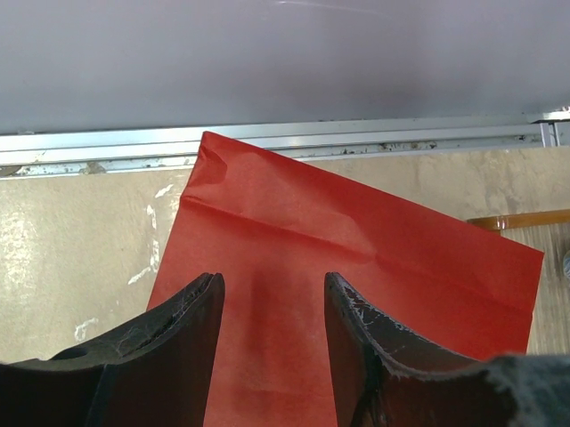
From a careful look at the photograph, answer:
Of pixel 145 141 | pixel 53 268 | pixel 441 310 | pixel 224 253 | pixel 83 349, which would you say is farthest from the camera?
pixel 145 141

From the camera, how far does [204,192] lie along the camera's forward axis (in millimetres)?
211

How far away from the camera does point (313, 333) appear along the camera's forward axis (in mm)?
213

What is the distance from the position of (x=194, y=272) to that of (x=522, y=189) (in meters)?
0.31

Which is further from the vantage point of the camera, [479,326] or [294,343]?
[479,326]

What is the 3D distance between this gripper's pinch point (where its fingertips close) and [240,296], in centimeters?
6.7

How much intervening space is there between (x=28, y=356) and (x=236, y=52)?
242mm

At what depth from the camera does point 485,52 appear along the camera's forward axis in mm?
260

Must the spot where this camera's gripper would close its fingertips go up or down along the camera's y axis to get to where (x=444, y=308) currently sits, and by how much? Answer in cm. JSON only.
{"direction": "down", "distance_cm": 3.2}

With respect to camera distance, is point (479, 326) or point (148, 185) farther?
point (148, 185)

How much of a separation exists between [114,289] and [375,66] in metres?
0.24

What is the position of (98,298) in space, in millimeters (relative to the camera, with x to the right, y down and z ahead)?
(-131, 60, 270)

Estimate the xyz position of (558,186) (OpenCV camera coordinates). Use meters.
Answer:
(0.263, -0.026, 0.360)

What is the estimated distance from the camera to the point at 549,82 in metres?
0.33

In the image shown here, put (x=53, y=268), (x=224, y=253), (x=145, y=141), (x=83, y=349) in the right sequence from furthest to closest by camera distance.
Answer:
(x=145, y=141), (x=53, y=268), (x=224, y=253), (x=83, y=349)

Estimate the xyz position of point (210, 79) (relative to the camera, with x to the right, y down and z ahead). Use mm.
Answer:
(-50, -90, 258)

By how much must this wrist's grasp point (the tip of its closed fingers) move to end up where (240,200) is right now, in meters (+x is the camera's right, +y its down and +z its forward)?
(-0.019, -0.032, 0.065)

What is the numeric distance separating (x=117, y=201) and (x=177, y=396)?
21.8 centimetres

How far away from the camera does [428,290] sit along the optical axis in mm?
226

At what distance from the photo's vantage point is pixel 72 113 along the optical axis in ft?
0.93

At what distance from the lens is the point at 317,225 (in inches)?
8.53

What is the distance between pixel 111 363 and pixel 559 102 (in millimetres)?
465

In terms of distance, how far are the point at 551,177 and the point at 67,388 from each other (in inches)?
16.74

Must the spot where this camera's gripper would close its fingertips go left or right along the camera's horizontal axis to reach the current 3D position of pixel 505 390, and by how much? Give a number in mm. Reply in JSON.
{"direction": "right", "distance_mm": 24}

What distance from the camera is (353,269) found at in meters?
0.22

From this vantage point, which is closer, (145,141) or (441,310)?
(441,310)

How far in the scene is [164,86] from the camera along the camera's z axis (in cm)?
26.1
